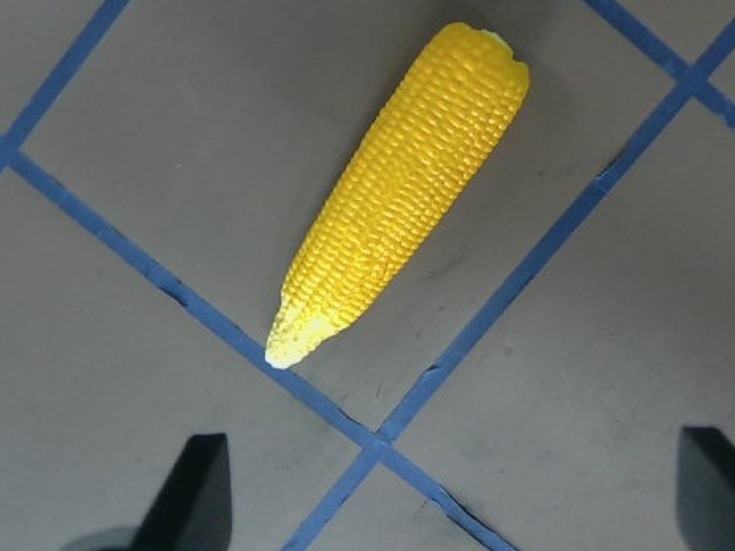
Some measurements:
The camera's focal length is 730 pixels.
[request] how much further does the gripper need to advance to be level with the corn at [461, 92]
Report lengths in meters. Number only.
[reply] 0.159
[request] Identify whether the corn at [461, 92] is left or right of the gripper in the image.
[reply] right
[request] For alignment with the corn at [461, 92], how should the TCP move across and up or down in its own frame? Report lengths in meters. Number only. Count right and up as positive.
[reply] (0.018, 0.080)
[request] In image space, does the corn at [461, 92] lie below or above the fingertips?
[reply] above
